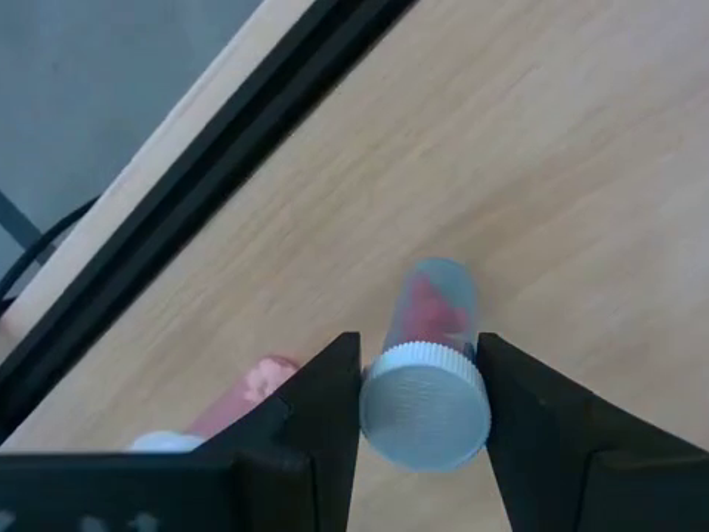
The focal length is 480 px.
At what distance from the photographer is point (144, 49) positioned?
1.072m

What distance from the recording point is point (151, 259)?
0.197 m

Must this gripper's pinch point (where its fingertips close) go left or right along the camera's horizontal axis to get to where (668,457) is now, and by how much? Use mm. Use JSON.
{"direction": "right", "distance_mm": 22}

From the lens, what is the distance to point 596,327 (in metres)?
0.145

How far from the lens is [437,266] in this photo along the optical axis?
0.144 metres

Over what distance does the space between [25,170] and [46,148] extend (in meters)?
0.088

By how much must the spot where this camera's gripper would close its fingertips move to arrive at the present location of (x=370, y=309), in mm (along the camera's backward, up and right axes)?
(-50, 6, -10)

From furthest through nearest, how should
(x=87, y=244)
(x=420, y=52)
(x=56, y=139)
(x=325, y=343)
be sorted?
(x=56, y=139), (x=87, y=244), (x=325, y=343), (x=420, y=52)

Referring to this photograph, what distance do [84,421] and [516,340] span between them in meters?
0.172

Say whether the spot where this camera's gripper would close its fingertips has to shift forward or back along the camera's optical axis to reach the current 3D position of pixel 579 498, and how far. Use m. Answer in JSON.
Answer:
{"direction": "back", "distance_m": 0.049}

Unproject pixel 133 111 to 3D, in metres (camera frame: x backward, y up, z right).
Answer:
(-1.111, 0.352, -0.504)

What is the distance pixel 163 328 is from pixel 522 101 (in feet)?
0.474

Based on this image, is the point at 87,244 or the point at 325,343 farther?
the point at 87,244

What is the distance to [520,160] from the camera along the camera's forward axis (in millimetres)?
139

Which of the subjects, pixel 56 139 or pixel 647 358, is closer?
pixel 647 358

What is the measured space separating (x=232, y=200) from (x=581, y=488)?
133 mm

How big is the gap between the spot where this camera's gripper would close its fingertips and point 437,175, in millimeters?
60

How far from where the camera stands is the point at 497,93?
13.6 centimetres

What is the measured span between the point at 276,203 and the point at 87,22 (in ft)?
3.988

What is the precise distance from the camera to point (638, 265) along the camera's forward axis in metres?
0.138

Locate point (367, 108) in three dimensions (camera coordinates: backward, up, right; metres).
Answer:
(-0.144, 0.047, 0.004)

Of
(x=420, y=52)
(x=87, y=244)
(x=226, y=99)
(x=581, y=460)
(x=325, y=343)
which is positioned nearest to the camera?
(x=581, y=460)

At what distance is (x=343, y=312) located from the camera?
161 mm

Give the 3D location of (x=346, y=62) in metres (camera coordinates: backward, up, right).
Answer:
(-0.163, 0.069, -0.003)

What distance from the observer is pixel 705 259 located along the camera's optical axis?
0.134m

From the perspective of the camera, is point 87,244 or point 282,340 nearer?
point 282,340

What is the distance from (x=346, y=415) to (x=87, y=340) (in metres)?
0.181
